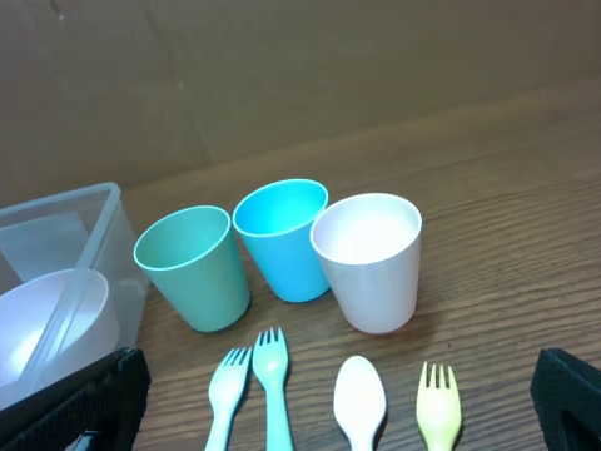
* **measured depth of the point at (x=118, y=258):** 36.1cm.
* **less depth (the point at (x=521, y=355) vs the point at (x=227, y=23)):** The point at (x=521, y=355).
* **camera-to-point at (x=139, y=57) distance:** 53.7cm.
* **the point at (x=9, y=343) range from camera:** 36.6cm.
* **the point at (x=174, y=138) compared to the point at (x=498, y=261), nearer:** The point at (x=498, y=261).
